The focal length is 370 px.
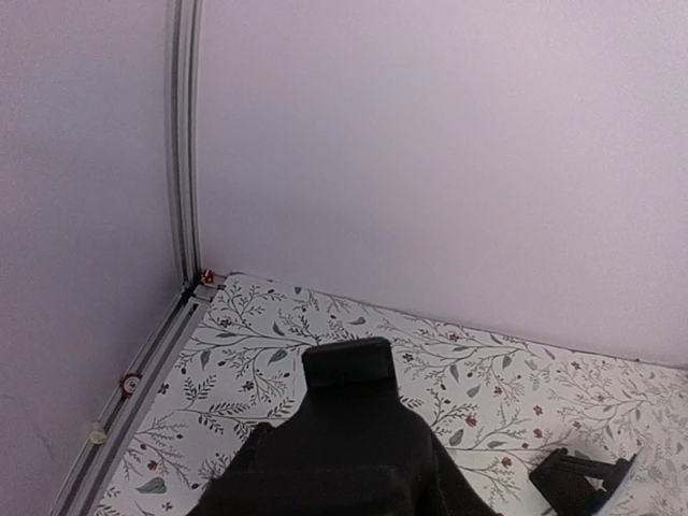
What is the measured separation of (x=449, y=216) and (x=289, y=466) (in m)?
0.44

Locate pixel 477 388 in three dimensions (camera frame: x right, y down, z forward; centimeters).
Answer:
(19.3, 19.1, 46.8)

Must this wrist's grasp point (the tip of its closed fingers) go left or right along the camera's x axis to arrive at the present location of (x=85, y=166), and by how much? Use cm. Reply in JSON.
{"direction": "left", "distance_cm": 24.7}

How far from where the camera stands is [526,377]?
49.2 centimetres

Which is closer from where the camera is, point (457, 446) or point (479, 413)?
point (457, 446)

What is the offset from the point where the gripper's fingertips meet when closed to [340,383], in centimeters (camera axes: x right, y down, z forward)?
(-0.1, -1.4, 0.8)

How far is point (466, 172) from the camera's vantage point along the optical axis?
1.405ft

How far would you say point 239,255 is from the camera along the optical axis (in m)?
0.56

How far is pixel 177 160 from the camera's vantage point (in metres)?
0.45

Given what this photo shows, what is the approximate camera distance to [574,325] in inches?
21.25

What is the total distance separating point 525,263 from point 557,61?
0.931 feet

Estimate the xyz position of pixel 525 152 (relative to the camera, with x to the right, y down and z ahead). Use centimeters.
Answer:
(22.6, -12.3, 39.9)

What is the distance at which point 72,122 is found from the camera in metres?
0.25

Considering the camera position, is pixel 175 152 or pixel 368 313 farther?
pixel 368 313

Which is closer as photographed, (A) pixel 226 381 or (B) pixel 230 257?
(A) pixel 226 381

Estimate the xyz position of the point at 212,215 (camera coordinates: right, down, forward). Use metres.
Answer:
(-0.192, -0.056, 0.523)

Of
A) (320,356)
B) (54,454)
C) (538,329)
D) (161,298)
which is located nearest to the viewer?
(320,356)

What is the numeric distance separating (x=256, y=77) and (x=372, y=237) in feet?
0.85

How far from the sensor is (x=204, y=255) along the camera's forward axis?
0.57m

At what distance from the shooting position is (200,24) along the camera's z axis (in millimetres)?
361

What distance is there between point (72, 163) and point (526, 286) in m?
0.60

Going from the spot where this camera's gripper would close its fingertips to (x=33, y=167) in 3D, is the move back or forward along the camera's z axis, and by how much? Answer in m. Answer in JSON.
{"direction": "forward", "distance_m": 0.129}

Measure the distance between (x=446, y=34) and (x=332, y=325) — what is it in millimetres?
409

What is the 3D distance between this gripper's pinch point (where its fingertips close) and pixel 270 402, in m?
0.35

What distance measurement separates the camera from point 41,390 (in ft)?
0.86

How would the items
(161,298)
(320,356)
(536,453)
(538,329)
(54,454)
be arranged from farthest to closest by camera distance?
(538,329) → (161,298) → (536,453) → (54,454) → (320,356)

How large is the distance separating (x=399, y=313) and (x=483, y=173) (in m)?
0.25
